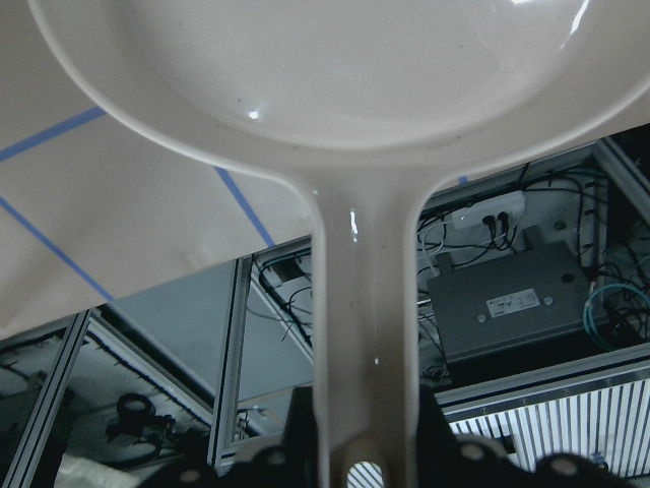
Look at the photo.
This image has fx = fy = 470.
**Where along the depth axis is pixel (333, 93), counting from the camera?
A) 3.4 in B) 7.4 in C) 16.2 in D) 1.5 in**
B

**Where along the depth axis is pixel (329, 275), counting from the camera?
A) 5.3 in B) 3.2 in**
A

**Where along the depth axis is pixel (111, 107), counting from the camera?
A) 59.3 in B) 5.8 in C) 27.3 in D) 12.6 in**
B

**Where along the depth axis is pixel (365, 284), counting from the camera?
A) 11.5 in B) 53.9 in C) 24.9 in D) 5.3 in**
D

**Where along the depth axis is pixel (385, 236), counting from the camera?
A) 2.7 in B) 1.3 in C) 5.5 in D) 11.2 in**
C

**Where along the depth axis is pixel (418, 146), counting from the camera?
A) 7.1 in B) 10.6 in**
A

